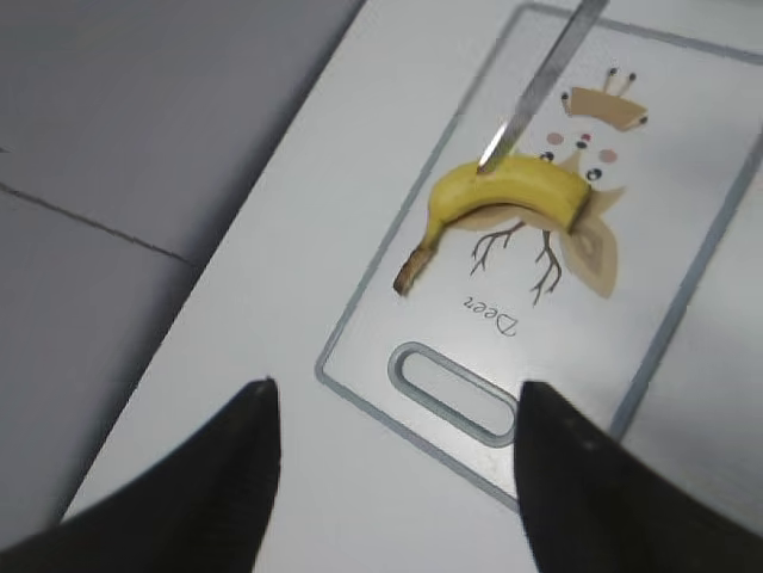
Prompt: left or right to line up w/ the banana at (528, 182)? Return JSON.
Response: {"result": "right"}

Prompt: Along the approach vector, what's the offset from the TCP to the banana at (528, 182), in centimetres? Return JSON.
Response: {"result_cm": 31.9}

